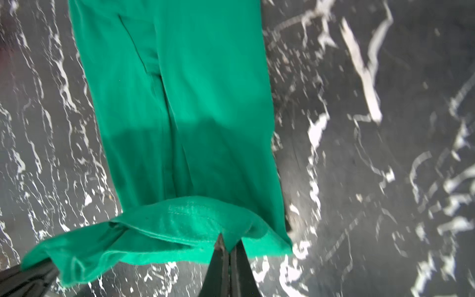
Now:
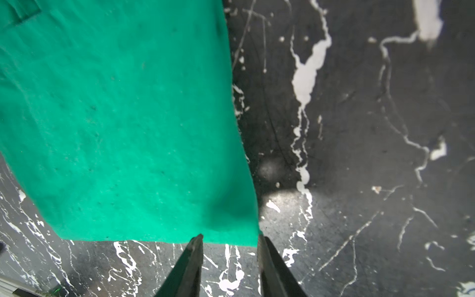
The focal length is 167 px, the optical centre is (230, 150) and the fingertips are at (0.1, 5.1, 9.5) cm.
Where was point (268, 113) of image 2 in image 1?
[293, 149]
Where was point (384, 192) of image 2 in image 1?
[364, 201]
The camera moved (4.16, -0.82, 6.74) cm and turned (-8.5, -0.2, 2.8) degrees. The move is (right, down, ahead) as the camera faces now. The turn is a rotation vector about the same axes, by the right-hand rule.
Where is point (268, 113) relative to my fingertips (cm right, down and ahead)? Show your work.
In image 1: (293, 149)
Lens distortion: small
Corrected for the turn = (293, 149) rotated by (8.5, 0.2, -2.8) degrees = (294, 121)
Parallax in x = 294 − 268 = 26 px
Pixels from centre = 294 − 230 = 64 px
Depth = (focal length × move right − pixels from centre × move ahead) / parallax = (167 × 4.16 − 64 × 6.74) / 26 = (694.72 − 431.36) / 26 = 263.36 / 26 = 10.1 cm
Right of the camera ≈ 2.3 cm
Down from the camera ≈ -2.1 cm
Offset = (right, down, depth) − fingertips = (2.3, -2.1, 10.1) − (0.1, 5.1, 9.5) = (2.2, -7.2, 0.6) cm
Between the fingers? no
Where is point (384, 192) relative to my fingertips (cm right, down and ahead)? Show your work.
In image 1: (364, 201)
Lens distortion: small, but non-square pixels can throw off triangulation
Depth by eye ≈ 9.5 cm
Right of the camera ≈ 8.8 cm
Down from the camera ≈ 2.2 cm
Offset = (right, down, depth) − fingertips = (8.8, 2.2, 9.5) − (0.1, 5.1, 9.5) = (8.7, -2.9, 0.0) cm
Between the fingers? no
